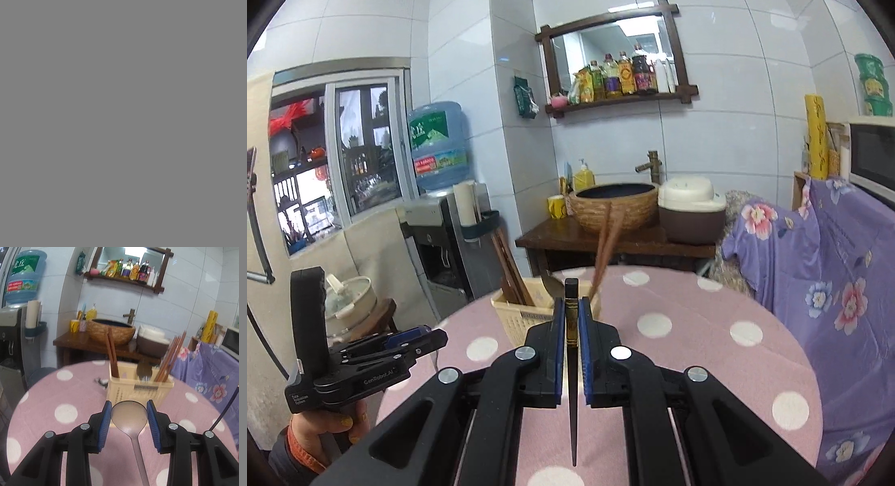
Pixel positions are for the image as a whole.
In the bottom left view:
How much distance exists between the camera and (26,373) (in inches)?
28.07

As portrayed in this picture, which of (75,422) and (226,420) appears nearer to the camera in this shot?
(75,422)

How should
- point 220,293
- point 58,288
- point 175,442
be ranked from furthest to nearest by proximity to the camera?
1. point 220,293
2. point 58,288
3. point 175,442

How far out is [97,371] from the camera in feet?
1.748

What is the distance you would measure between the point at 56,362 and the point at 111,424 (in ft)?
2.693

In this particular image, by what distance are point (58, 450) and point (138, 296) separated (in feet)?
4.105

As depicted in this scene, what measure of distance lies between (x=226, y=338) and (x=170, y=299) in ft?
2.211

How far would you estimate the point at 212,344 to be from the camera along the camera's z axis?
889 mm

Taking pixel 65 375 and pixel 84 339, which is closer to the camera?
pixel 65 375

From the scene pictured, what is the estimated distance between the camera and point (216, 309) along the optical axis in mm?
989

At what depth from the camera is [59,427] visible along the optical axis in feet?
0.846

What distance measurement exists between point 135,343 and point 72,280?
30.19 inches

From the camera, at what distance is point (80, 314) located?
105.8 centimetres

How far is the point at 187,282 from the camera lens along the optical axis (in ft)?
3.038

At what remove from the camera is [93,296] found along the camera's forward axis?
1046 millimetres

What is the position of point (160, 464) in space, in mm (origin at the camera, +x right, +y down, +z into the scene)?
(91, 229, 208)

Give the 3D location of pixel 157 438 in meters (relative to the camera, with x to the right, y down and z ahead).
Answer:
(0.025, 0.049, 0.071)

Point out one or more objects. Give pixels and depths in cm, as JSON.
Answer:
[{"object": "pink dotted tabletop", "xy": [49, 398], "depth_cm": 33.6}, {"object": "beige basket", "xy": [139, 389], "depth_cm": 24.3}, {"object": "spoon", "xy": [129, 416], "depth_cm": 11.1}]
